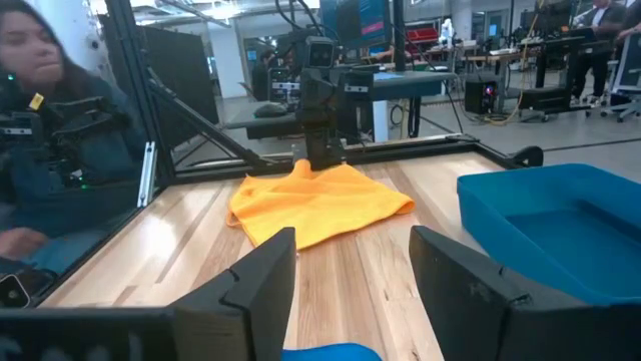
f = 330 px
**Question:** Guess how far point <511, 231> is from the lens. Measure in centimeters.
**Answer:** 31.7 cm.

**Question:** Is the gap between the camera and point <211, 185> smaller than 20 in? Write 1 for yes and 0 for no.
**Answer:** 0

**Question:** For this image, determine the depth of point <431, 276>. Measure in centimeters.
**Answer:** 8.8 cm.

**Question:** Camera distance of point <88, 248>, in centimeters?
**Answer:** 48.7 cm.

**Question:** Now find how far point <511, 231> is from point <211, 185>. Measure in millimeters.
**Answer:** 575 mm.

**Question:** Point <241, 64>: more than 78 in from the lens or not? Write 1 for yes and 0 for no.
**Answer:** 1

